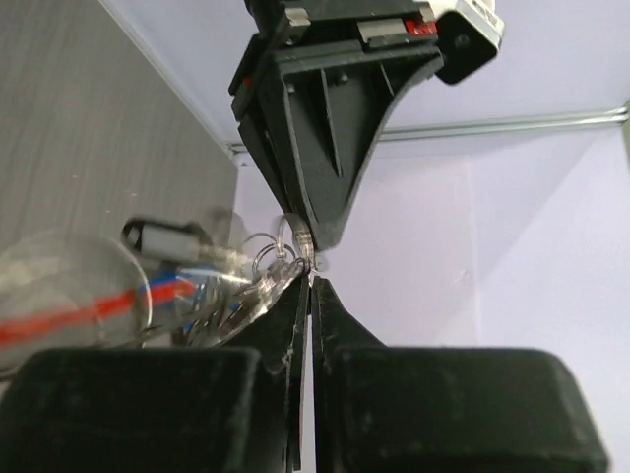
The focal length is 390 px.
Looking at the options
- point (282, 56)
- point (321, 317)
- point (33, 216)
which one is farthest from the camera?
point (33, 216)

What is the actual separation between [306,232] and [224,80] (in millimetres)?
748

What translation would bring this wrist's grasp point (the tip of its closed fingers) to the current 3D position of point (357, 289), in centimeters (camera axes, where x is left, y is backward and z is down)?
(-9.7, -72.8, 10.3)

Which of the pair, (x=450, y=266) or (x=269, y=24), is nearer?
(x=269, y=24)

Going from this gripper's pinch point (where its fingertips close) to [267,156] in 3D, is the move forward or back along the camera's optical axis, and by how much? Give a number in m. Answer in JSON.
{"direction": "forward", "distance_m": 0.028}

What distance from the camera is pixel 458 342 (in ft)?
2.61

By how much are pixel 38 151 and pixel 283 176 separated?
0.44 meters

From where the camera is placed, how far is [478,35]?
0.21 meters

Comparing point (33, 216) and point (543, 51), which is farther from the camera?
point (543, 51)

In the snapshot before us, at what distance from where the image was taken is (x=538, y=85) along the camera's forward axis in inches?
29.74

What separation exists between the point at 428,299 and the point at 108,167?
657mm

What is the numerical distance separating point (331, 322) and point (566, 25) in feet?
2.50

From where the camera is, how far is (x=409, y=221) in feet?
2.93

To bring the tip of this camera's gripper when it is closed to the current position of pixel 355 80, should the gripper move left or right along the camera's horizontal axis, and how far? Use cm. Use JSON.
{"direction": "right", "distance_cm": 2.1}

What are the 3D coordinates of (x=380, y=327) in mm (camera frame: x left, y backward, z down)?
(-140, -841, 200)

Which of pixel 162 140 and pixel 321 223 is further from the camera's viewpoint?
pixel 162 140

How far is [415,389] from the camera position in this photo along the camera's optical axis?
3.2 centimetres

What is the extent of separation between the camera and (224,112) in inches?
35.95

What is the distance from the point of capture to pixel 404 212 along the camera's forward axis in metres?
0.90

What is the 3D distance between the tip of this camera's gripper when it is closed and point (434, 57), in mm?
127

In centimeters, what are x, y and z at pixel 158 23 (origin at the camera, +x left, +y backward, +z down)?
(28.0, -67.9, -37.8)

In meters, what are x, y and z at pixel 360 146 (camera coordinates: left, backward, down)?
(-0.020, -0.178, -0.041)

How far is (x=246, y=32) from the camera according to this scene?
2.258ft

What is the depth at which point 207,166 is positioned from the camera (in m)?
0.87

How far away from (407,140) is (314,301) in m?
0.90

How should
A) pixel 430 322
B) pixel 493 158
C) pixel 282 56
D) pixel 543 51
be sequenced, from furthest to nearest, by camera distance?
pixel 493 158 → pixel 430 322 → pixel 543 51 → pixel 282 56

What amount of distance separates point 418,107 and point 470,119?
0.13 m
